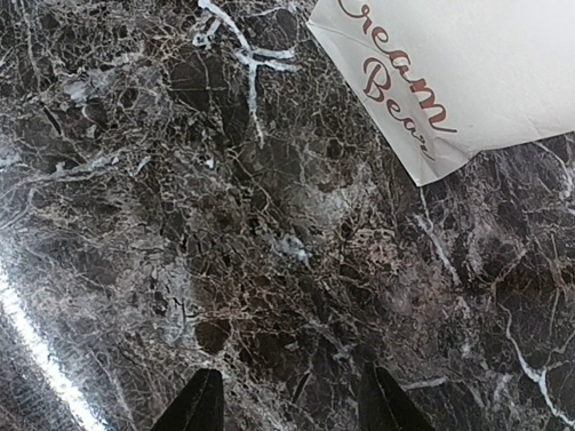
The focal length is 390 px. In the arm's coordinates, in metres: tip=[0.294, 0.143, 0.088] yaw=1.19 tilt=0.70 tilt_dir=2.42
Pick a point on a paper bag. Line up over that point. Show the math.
Paper bag: at (492, 30)
Going straight down, the gripper lands at: (244, 338)
Offset right in the image: about 0.062 m
Offset up in the image: about 0.103 m
Image right, in the arm's axes = (cos(yaw), sin(yaw)) = (cos(1.19), sin(1.19)) = (0.372, 0.928)
Image up, in the arm's axes = (-sin(yaw), cos(yaw)) = (-0.928, 0.372)
Move = offset right * image right + offset up * image up = 0.062 * (0.372, 0.928) + 0.103 * (-0.928, 0.372) = (-0.073, 0.096) m
Goal = tip + move = (0.294, 0.143) + (-0.073, 0.096) = (0.221, 0.239) m
Length of the move = sqrt((-0.073)^2 + 0.096^2) = 0.121 m
Lined up already (within 0.02 m)? 0.121 >= 0.02, so no
